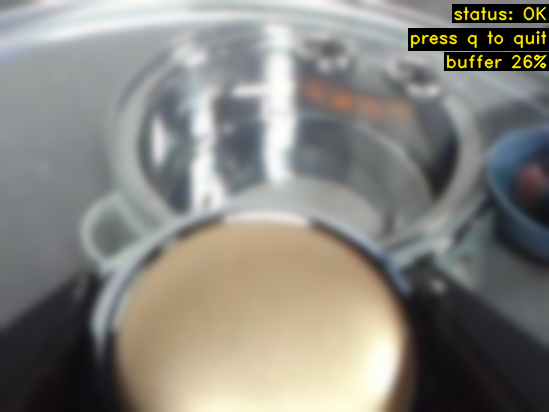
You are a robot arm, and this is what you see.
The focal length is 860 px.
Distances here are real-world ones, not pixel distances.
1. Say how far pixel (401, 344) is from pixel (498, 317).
13 mm
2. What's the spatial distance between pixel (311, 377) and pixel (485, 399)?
19 mm
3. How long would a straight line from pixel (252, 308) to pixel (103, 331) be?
19 mm
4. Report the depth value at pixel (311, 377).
102 mm
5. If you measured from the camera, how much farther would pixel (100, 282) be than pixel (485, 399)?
23 mm
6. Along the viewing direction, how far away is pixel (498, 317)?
110 mm
